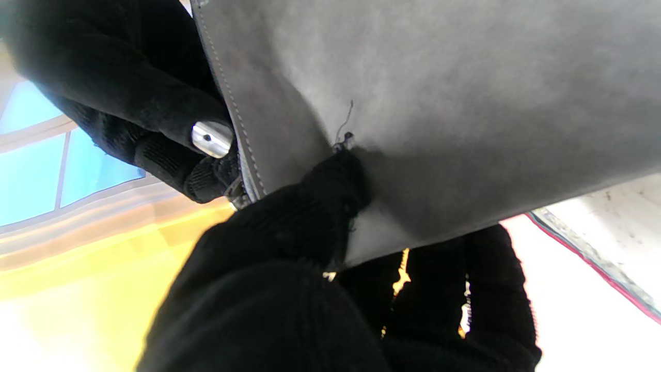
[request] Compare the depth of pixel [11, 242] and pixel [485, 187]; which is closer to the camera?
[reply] pixel [485, 187]
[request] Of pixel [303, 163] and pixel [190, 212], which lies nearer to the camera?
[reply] pixel [303, 163]
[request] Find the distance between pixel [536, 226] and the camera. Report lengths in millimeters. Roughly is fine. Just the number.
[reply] 206
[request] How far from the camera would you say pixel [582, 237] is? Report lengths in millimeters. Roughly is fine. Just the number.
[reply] 172
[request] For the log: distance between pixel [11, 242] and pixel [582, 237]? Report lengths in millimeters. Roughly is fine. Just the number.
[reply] 877
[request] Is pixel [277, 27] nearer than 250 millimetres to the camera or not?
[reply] yes
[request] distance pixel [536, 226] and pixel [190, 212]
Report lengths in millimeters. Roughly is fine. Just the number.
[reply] 544
